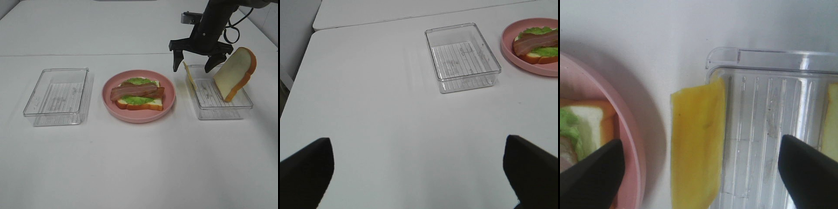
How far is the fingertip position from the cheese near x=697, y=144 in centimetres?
1.2 cm
